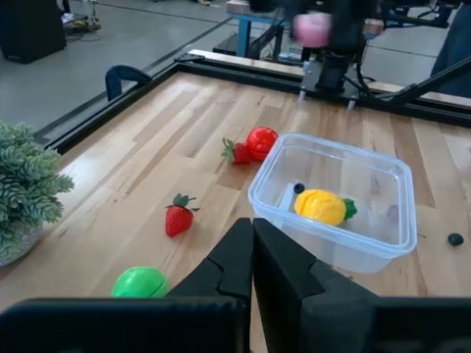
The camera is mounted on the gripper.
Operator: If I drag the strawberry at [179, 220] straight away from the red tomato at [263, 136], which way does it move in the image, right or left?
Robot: Left
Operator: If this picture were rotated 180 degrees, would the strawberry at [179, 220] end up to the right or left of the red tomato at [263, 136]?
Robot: Right
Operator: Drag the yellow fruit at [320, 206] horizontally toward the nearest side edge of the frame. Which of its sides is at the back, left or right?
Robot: Left
